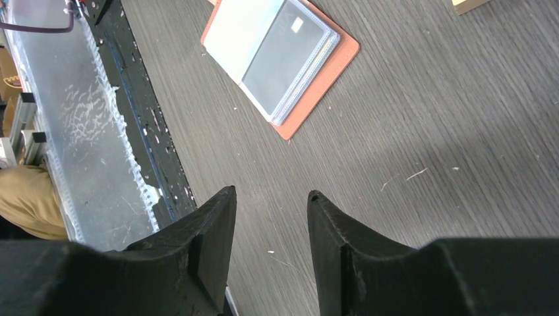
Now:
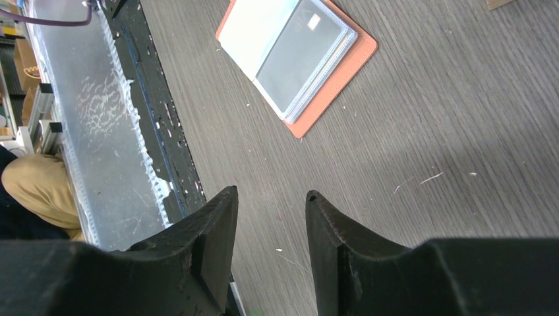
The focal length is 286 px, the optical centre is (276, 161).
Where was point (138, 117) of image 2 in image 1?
[125, 124]
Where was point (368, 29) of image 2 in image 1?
[350, 31]
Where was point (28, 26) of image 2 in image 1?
[7, 34]
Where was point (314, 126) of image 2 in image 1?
[301, 127]
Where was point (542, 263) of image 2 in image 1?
on the gripper
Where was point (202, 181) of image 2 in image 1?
[192, 186]
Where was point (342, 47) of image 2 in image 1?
[325, 49]
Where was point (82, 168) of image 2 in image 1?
[68, 178]
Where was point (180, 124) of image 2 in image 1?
[167, 129]
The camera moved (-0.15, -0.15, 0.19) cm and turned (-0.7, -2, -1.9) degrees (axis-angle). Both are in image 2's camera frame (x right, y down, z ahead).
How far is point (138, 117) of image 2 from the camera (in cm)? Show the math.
In image 1: (125, 124)
Lens distortion: small
Corrected for the turn = (125, 124) rotated by (0.7, 2, 1.9) degrees = (139, 116)
Disparity in x = 139 - 138 = 1 px, too small to triangulate
Depth ≈ 46.2 cm
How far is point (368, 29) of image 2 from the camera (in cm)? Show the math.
In image 1: (350, 31)
Lens distortion: small
Corrected for the turn = (350, 31) rotated by (0.7, 2, 1.9) degrees = (366, 28)
Disparity in x = 366 - 368 = -2 px, too small to triangulate
Depth ≈ 21.4 cm
